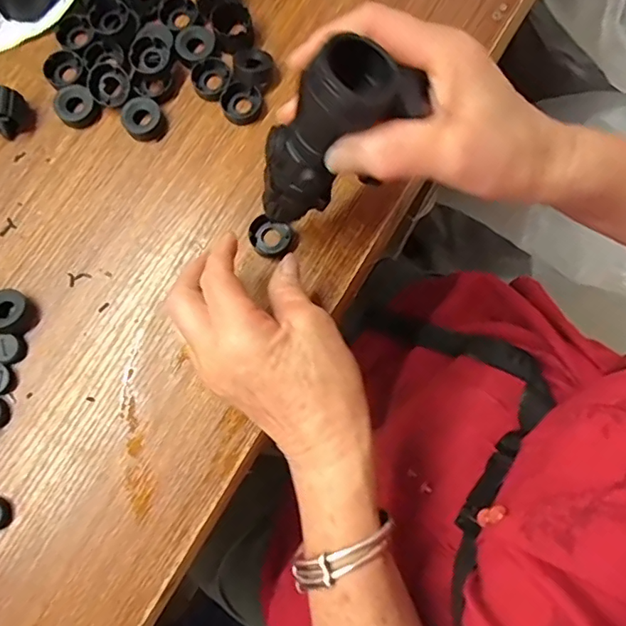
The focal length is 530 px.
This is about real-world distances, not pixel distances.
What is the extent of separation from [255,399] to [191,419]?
9.2 centimetres

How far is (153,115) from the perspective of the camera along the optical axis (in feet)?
1.291

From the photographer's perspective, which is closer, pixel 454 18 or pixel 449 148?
pixel 449 148

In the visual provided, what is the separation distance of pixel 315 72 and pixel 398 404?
1.070 ft

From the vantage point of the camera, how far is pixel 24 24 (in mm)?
418

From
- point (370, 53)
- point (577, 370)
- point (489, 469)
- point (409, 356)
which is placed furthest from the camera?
point (409, 356)

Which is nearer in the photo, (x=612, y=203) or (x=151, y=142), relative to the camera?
(x=612, y=203)

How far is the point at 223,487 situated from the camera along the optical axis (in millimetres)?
350

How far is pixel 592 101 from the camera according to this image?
2.633 feet

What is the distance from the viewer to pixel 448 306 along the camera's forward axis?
0.521 meters

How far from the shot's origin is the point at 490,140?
248 mm

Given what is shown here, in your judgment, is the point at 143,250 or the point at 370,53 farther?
the point at 143,250

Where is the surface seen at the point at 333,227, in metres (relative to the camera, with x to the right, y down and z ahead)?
(0.015, -0.062, 0.382)

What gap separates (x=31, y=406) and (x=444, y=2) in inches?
17.20

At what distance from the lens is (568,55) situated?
76.0cm

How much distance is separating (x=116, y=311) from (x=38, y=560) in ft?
0.555

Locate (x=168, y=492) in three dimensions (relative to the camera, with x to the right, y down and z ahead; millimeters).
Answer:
(-96, 119, 350)

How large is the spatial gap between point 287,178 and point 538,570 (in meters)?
0.234

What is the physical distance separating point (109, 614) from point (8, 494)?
103 millimetres

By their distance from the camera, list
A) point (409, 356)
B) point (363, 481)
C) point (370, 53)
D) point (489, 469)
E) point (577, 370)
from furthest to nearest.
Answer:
point (409, 356), point (577, 370), point (489, 469), point (363, 481), point (370, 53)

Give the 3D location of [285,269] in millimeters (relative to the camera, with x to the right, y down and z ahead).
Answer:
(-17, -27, 326)

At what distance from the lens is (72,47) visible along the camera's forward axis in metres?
0.415

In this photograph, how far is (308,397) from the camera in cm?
27.9
